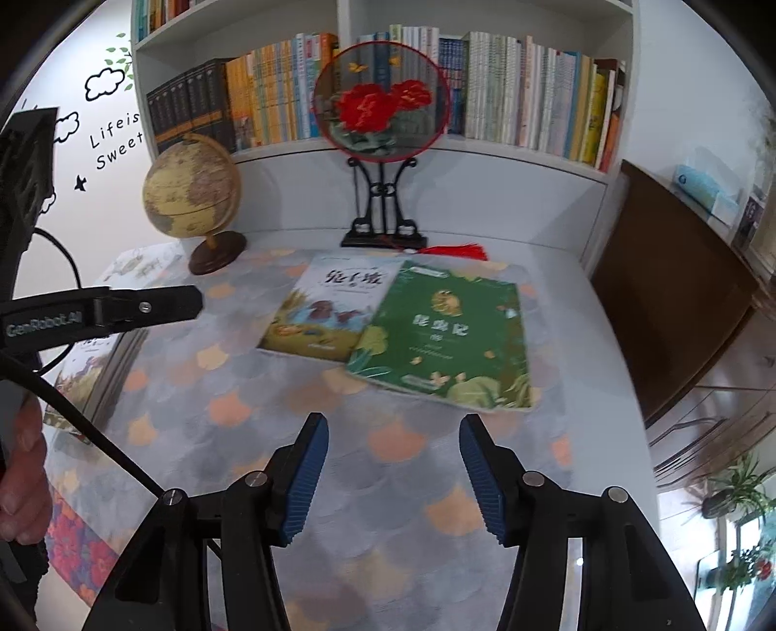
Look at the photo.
> If the globe is going to bump into the green book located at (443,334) by moving sideways, it has to move which way in the picture, left or right?
right
> For a viewer looking at a mirror reflection of this photo, which item sits on the left-hand side, the globe or the green book?
the green book
